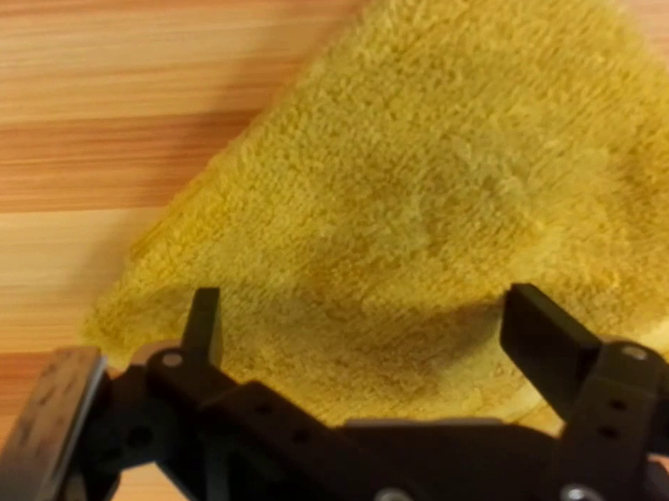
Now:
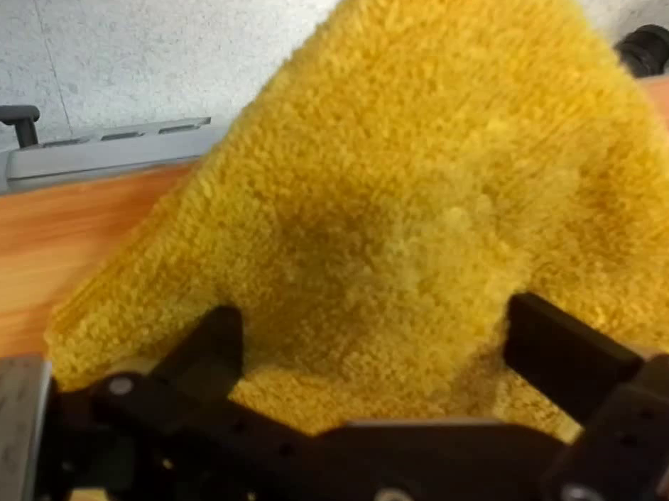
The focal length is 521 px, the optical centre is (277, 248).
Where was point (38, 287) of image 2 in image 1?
[181, 46]
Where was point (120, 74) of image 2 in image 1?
out of view
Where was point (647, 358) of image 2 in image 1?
on the gripper
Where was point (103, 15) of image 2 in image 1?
out of view
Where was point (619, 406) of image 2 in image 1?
on the gripper
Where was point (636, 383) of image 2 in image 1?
on the gripper
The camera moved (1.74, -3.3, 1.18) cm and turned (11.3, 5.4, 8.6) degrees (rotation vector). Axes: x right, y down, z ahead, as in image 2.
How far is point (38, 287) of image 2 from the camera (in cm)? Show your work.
Match in image 1: (181, 46)
Lens distortion: small
With the camera's turn undone = (181, 46) rotated by (-11.3, -5.4, -8.6) degrees = (115, 173)
Parallax in y = 173 - 287 = -114 px
Pixels from centre = 173 - 248 = -75 px
Depth = (focal length * move down - pixels from centre * move ahead) / parallax = (521 * (-3.3) - (-75) * 1.18) / (-114) = (-1719.3 - (-88.5)) / (-114) = -1630.8 / (-114) = 14.3 cm
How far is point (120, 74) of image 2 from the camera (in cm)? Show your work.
Match in image 1: out of view, so can't triangulate
Depth ~ 65.0 cm
